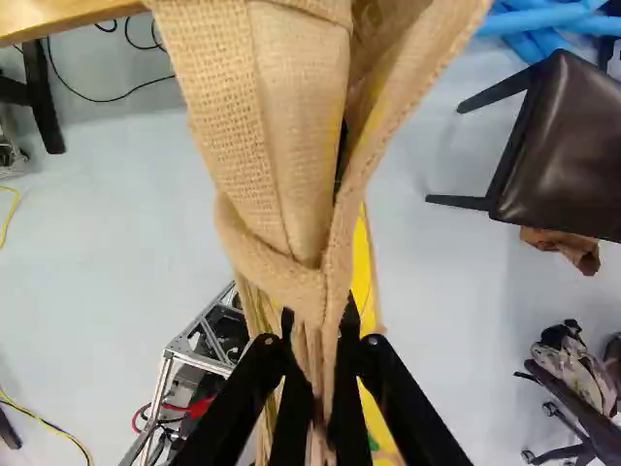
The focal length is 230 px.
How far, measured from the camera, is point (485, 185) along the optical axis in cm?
102.6

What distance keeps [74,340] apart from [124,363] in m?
0.285

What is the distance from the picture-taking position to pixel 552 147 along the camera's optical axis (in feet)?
1.886

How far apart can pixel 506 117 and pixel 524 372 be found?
130.9cm

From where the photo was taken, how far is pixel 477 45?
89.9 centimetres

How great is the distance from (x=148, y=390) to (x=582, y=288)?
2344 mm

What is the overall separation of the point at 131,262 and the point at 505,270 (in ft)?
5.887

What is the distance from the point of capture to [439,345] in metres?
1.202

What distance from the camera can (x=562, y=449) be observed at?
4.263ft

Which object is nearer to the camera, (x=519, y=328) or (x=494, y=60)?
(x=494, y=60)

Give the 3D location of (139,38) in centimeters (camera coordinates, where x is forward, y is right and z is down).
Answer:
(89.0, -71.3, -81.3)

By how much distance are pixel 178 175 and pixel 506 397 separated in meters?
2.060

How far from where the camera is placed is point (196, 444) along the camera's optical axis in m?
0.081

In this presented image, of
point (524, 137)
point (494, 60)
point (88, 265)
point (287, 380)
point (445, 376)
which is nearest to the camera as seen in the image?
point (287, 380)

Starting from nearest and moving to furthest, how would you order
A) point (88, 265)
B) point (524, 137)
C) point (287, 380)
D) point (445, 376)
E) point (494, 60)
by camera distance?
point (287, 380) < point (524, 137) < point (494, 60) < point (88, 265) < point (445, 376)

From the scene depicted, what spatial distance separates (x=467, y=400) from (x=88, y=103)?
233.8 cm

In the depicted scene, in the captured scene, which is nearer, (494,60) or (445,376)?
(494,60)

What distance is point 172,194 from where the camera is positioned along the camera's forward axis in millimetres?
1033

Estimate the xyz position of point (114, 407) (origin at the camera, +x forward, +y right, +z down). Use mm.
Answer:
(1274, -1149, 926)

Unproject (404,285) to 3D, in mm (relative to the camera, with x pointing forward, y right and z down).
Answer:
(1132, 415, 209)

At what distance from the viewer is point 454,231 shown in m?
1.073

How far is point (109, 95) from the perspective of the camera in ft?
3.074
